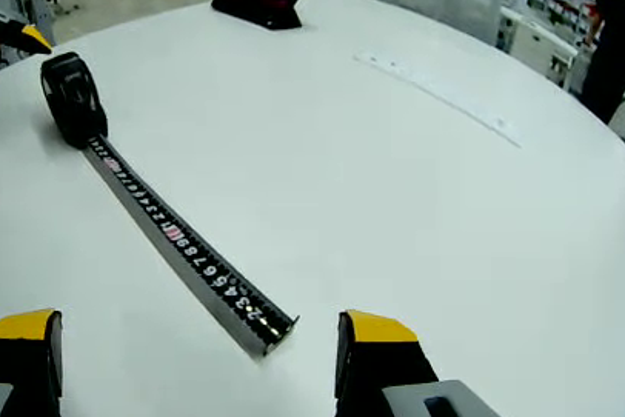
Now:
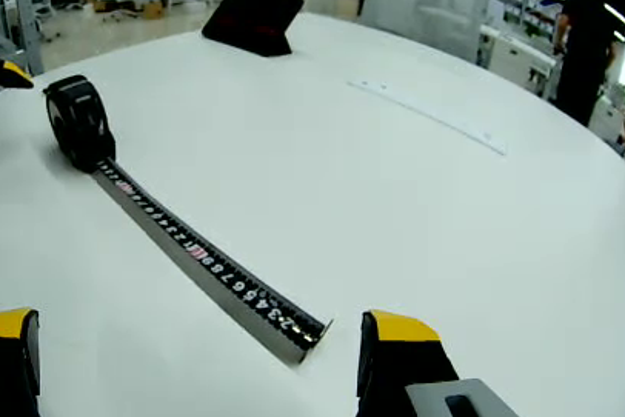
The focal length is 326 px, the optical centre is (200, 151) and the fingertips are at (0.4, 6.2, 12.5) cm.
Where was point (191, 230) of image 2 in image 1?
[170, 209]
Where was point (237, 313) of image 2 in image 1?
[207, 299]
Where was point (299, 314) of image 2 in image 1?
[267, 305]
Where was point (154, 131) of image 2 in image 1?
[151, 105]
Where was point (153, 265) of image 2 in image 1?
[133, 247]
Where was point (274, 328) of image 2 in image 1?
[240, 318]
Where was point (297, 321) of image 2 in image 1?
[265, 312]
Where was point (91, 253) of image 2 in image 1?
[75, 230]
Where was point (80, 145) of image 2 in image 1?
[72, 121]
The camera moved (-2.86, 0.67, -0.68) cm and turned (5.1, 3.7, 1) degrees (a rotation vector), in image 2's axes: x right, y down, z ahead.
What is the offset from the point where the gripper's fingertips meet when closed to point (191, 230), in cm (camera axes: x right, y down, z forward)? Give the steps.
Same point in image 1: (170, 209)
Lens distortion: small
Without the rotation = (170, 209) rotated by (-5.1, -3.7, -1) degrees = (149, 241)
Disparity in x = 149 - 191 = -42 px
Pixels from centre = 149 - 200 = -51 px
Depth = (focal length × move right - pixels from centre × move ahead) / disparity = (326 × (-2.86) - (-51) × (-0.68)) / (-42) = (-932.36 - 34.68) / (-42) = -967.04 / (-42) = 23.0 cm
Right of the camera = (x - centre x) × depth / focal length = (191 - 200) × 23.0 / 326 = -0.6 cm
Down from the camera = (y - centre y) × depth / focal length = (230 - 151) × 23.0 / 326 = 5.6 cm
Offset = (right, down, depth) - fingertips = (-0.6, 5.6, 23.0) - (0.4, 6.2, 12.5) = (-1.0, -0.6, 10.5) cm
Is that point where the fingertips would close? no
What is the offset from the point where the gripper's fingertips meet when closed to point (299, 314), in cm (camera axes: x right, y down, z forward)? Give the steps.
Same point in image 1: (267, 305)
Lens distortion: too large to triangulate
Depth ≈ 17.0 cm
Right of the camera ≈ 5.9 cm
Down from the camera ≈ 9.7 cm
Offset = (right, down, depth) - fingertips = (5.9, 9.7, 17.0) - (0.4, 6.2, 12.5) = (5.5, 3.5, 4.5) cm
Is that point where the fingertips would close? no
